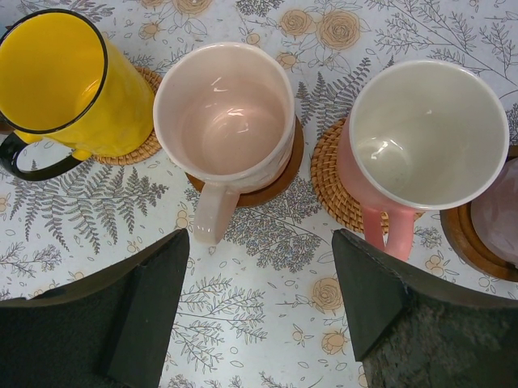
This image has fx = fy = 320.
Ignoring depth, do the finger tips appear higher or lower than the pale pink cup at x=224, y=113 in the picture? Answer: lower
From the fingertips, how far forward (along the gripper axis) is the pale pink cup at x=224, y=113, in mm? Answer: 148 millimeters
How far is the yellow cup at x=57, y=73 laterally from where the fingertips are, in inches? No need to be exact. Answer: left: 6 inches
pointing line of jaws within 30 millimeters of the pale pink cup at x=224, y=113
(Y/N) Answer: N
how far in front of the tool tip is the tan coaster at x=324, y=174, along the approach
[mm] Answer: 108 millimeters
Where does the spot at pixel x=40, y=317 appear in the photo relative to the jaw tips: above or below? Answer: below
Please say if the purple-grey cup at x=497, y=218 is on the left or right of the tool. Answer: right
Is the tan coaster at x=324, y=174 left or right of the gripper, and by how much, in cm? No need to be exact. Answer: right: 5 centimeters
